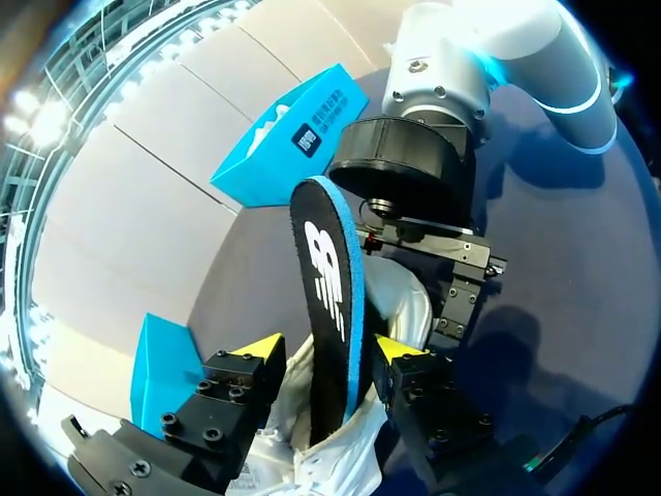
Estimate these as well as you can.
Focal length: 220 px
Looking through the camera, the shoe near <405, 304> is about 115 mm away.
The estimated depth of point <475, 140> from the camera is 127 mm.
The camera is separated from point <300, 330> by 272 mm.
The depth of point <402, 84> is 119 mm.
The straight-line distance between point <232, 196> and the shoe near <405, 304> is 563 mm.
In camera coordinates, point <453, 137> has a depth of 104 mm.
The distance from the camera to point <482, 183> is 200 mm.
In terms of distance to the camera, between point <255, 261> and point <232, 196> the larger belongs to point <232, 196>.
